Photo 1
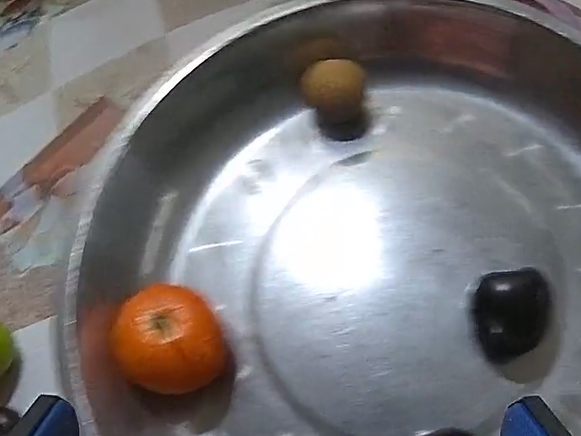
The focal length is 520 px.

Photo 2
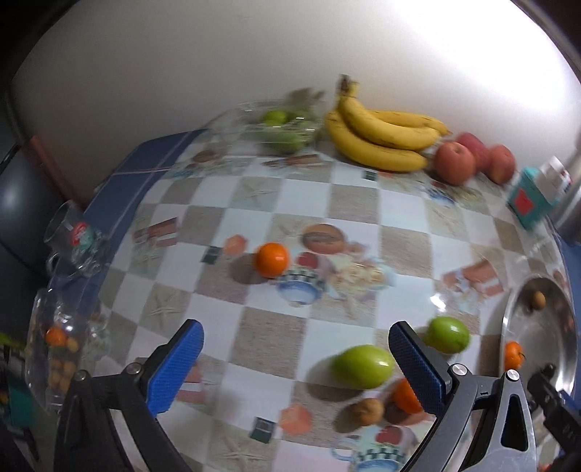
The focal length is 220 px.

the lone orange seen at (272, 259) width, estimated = 3.3cm
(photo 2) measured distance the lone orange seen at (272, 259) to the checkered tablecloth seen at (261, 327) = 6.7cm
